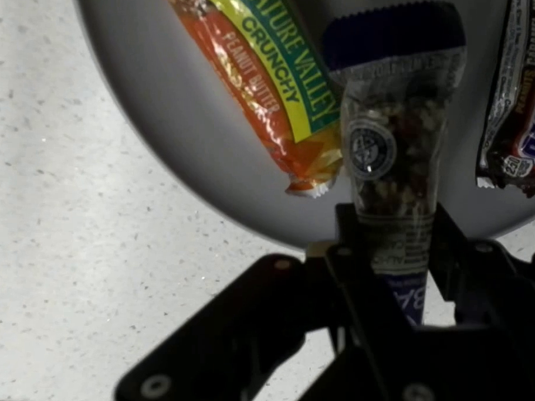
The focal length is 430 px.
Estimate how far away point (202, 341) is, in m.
0.091
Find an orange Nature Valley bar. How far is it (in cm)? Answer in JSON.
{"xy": [267, 84], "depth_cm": 17.0}
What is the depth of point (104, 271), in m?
0.233
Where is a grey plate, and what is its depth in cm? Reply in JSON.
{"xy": [214, 166], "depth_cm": 20.1}
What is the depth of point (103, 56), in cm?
16.9
